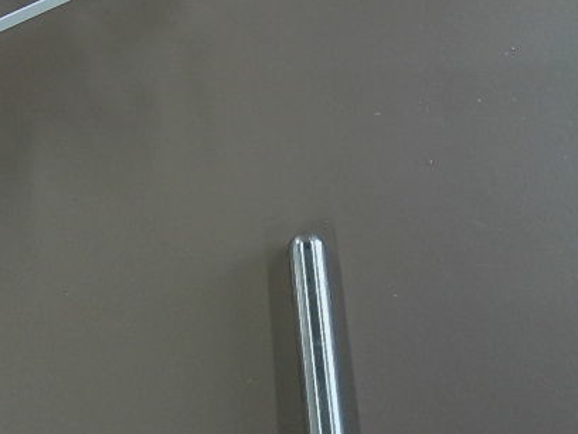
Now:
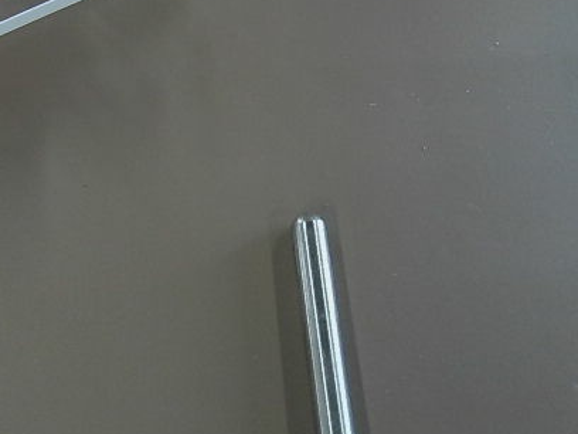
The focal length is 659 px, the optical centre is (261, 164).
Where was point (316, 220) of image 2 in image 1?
[314, 241]
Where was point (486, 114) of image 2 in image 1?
[498, 126]
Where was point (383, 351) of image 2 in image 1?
[380, 376]
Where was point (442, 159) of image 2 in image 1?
[449, 174]
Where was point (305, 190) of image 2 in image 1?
[303, 206]
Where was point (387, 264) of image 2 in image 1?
[387, 285]
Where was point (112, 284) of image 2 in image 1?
[102, 303]
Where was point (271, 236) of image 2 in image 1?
[267, 254]
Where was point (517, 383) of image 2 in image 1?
[518, 411]
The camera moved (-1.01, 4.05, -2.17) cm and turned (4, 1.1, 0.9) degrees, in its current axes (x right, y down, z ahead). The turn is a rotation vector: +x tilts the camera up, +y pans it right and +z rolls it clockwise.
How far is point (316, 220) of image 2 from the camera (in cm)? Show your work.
Same point in image 1: (314, 241)
Lens distortion: small
With the camera's turn undone = (314, 241) rotated by (-4, -1.1, -0.9) degrees = (303, 287)
Shift in y = 287 - 220 = 67 px
Pixels from centre = 287 - 164 = 123 px
Depth = (focal length * move down - pixels from centre * move ahead) / shift = (659 * 4.05 - 123 * (-2.17)) / 67 = (2668.95 - (-266.91)) / 67 = 2935.86 / 67 = 43.8 cm
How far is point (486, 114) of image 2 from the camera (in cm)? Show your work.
Same point in image 1: (498, 126)
Lens distortion: small
With the camera's turn undone = (498, 126) rotated by (-4, -1.1, -0.9) degrees = (483, 169)
Shift in y = 169 - 114 = 55 px
Pixels from centre = 169 - 164 = 5 px
Depth = (focal length * move down - pixels from centre * move ahead) / shift = (659 * 4.05 - 5 * (-2.17)) / 55 = (2668.95 - (-10.85)) / 55 = 2679.8 / 55 = 48.7 cm
